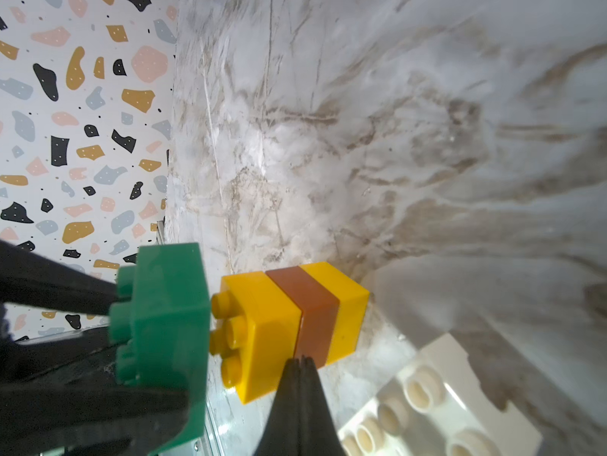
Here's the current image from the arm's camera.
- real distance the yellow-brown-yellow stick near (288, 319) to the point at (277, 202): 101 mm
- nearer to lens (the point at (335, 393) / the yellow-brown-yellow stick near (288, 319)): the yellow-brown-yellow stick near (288, 319)
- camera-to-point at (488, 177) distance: 80 mm
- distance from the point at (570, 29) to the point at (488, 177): 37 mm
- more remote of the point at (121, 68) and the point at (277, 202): the point at (121, 68)
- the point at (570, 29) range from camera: 65 mm
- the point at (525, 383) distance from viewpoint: 74 mm
